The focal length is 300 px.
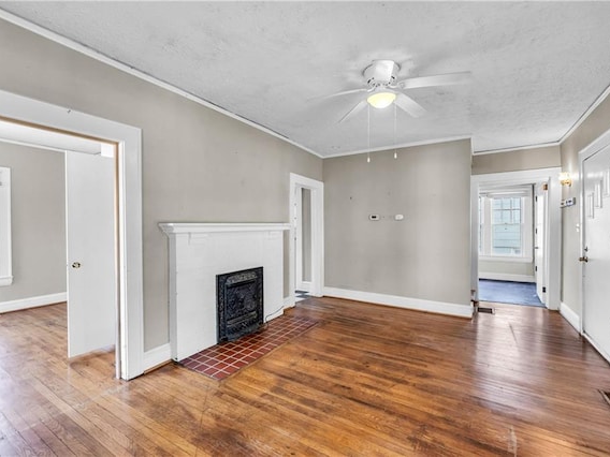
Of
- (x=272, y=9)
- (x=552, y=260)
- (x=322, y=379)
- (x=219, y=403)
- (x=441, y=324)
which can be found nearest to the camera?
(x=272, y=9)

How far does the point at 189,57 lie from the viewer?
92.9 inches

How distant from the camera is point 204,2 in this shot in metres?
1.78

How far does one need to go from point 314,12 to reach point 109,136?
1.80 metres

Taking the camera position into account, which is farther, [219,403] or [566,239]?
[566,239]

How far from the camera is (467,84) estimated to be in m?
2.89

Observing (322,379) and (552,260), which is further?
(552,260)

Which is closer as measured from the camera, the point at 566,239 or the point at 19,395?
the point at 19,395

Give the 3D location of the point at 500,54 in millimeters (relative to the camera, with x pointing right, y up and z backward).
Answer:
(1492, 1335, -2375)

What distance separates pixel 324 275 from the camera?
5.73 m

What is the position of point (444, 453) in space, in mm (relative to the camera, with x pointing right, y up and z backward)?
(812, -1320, -1807)

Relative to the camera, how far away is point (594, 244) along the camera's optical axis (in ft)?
11.4

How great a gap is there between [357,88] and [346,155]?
265 centimetres

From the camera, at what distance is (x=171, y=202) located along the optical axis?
2.87m

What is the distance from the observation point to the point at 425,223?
4855 mm

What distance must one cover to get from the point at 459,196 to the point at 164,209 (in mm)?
4044

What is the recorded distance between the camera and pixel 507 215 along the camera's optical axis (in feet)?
25.7

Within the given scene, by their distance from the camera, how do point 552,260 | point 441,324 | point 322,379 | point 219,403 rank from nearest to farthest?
point 219,403, point 322,379, point 441,324, point 552,260

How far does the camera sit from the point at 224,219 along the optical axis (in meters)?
3.52

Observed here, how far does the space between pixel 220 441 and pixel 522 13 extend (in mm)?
3237

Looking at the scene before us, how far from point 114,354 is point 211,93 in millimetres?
2897

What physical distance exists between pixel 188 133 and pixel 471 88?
2835 millimetres

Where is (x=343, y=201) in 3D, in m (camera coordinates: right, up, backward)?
(0.69, 0.51, -5.59)
